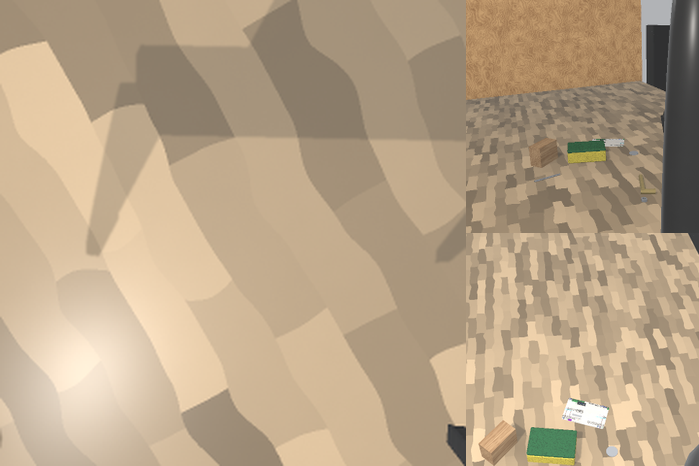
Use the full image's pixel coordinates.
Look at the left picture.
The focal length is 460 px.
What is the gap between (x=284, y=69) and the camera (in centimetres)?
14.7

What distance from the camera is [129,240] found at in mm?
156

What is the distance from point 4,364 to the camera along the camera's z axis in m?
0.163

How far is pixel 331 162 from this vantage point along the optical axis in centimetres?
15.4

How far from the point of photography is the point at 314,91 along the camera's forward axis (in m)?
0.149

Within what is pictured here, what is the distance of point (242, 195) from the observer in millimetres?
154

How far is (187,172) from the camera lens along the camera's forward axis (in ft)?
0.500
